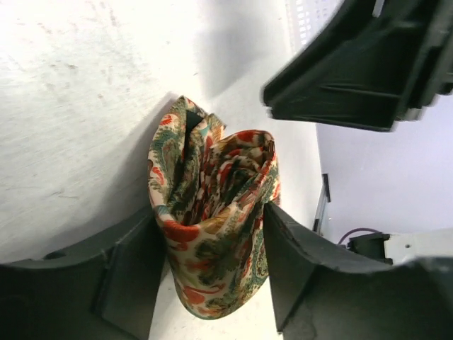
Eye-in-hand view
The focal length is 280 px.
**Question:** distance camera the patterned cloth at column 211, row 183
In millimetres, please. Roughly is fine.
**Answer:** 160

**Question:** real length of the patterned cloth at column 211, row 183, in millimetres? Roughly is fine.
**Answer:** 125

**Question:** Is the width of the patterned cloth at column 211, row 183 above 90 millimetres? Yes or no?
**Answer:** no

